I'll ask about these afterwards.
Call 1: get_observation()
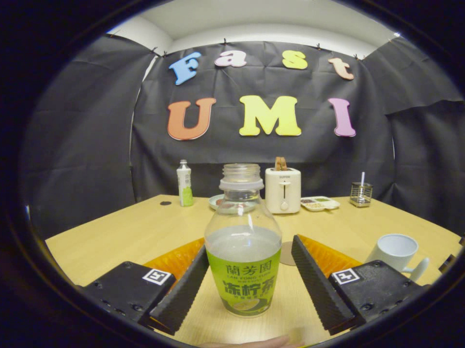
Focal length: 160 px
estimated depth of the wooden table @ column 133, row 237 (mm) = 313
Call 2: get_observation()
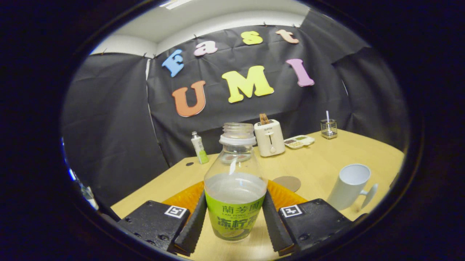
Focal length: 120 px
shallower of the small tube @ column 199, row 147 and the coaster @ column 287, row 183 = coaster
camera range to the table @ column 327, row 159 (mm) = 332
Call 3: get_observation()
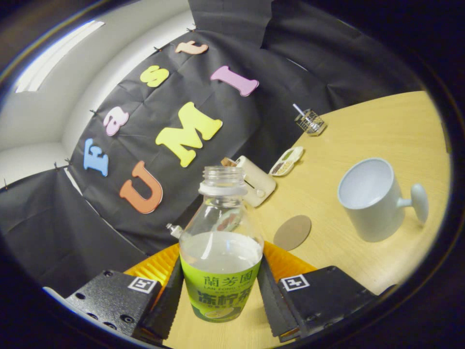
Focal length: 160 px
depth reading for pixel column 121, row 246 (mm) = 724
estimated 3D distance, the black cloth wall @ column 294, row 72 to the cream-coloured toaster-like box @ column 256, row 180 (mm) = 839
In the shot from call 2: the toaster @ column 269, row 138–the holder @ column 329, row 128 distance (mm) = 356
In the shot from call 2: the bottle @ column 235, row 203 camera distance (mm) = 83
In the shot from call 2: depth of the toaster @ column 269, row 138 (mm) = 511
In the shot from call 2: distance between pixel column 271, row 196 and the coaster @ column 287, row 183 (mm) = 251
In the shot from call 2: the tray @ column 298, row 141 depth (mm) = 590
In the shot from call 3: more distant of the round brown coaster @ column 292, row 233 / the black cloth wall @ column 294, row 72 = black cloth wall
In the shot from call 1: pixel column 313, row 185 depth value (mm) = 757
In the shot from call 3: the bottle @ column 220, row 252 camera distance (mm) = 86
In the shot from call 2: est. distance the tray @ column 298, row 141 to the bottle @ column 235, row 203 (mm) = 620
